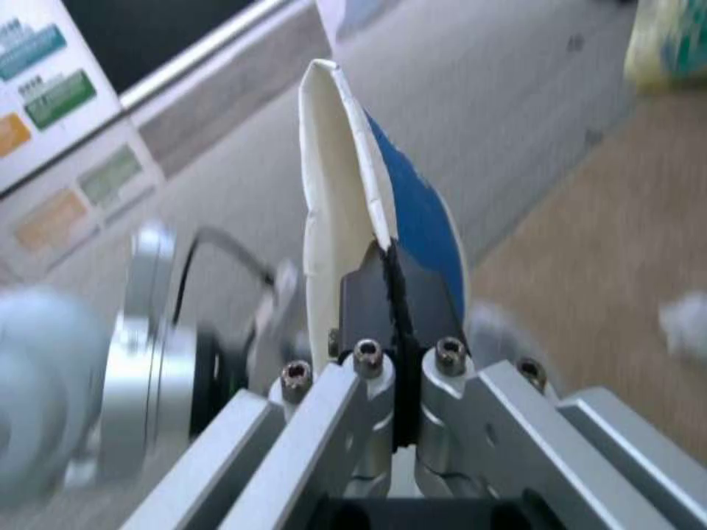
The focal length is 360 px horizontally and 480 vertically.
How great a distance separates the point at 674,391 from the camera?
1.699ft

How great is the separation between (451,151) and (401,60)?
3.406 ft

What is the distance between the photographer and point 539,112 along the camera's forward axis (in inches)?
44.55

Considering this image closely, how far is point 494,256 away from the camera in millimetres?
836

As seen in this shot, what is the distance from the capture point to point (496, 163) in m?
1.065

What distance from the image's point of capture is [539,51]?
140.7 centimetres

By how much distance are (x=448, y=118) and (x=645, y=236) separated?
0.813 metres

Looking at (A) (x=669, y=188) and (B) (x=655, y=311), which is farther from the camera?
(A) (x=669, y=188)

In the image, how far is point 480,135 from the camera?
120.1 cm

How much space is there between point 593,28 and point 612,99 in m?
0.477

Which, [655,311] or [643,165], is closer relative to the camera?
[655,311]

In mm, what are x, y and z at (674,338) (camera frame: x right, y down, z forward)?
(497, 86, 544)

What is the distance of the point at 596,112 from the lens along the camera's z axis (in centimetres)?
101.1

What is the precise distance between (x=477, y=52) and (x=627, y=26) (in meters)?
0.598

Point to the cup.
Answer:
(346,185)

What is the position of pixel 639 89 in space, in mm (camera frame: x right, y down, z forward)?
(764, -353, 940)

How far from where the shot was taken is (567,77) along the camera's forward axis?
119.2cm
